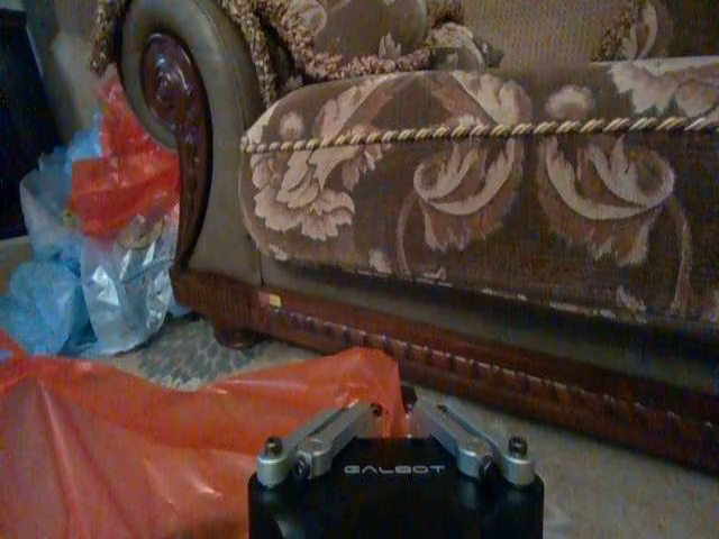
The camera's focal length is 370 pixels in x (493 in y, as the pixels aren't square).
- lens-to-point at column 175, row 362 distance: 89 cm
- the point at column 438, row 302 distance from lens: 63 cm
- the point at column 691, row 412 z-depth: 51 cm
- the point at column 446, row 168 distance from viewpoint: 48 cm
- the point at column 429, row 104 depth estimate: 49 cm
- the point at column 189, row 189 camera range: 76 cm
